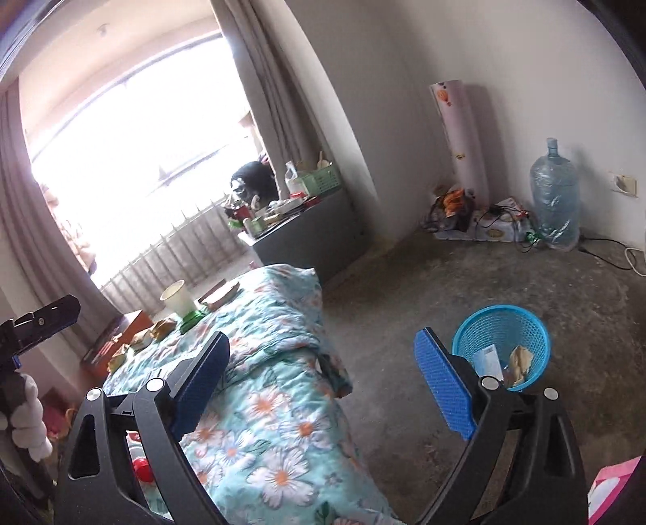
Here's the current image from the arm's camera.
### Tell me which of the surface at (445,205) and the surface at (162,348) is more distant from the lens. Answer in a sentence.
Of the surface at (445,205) and the surface at (162,348), the one with the larger depth is the surface at (445,205).

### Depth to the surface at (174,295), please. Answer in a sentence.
From the viewpoint of this photo, the surface at (174,295) is 496 millimetres away.

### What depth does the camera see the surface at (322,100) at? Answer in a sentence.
The estimated depth of the surface at (322,100) from the camera is 1108 millimetres.

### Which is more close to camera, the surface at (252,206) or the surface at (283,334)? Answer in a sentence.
When the surface at (252,206) and the surface at (283,334) are compared by distance to the camera, the closer is the surface at (283,334).

